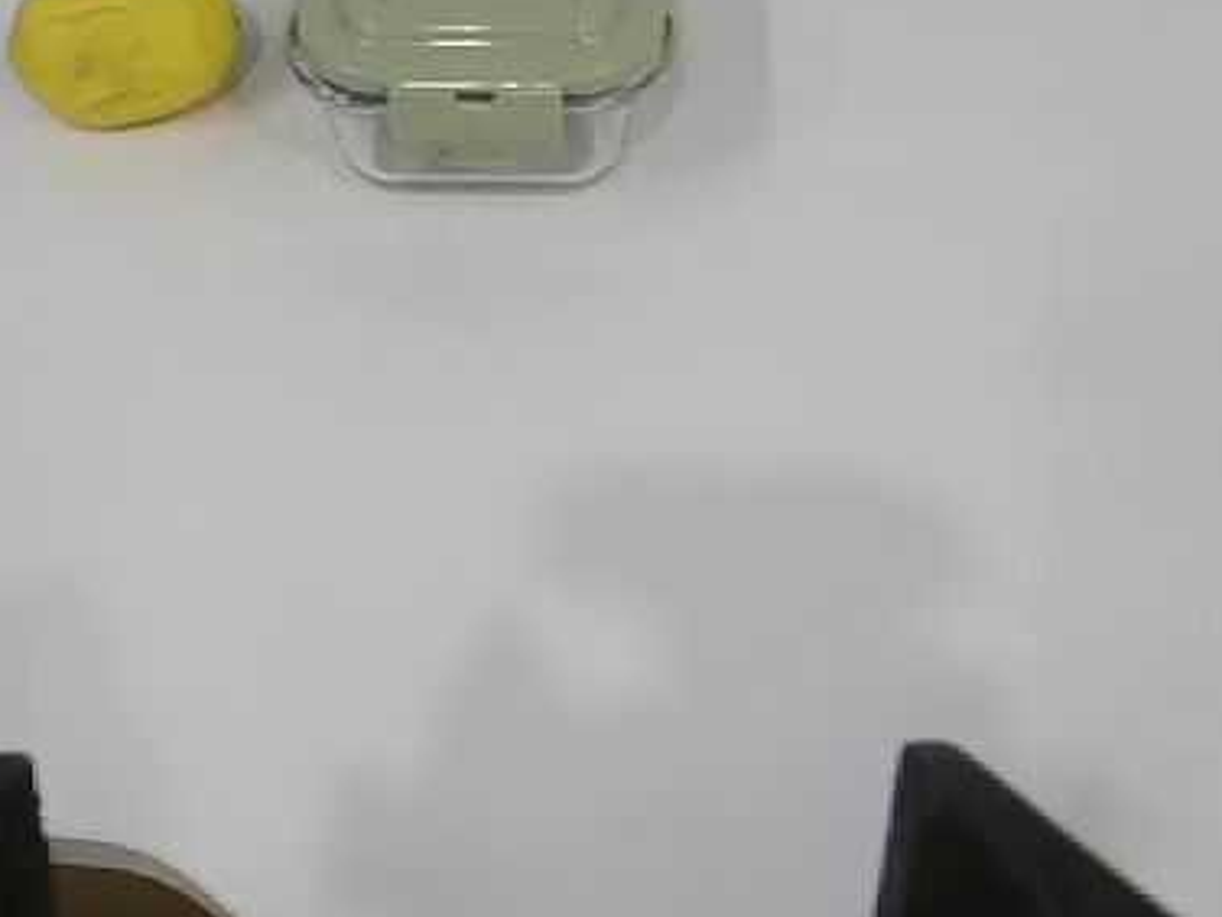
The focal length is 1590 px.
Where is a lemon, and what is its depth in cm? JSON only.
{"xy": [121, 43], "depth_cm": 47.0}
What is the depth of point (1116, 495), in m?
0.408
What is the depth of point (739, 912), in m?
0.353
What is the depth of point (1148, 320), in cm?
43.8
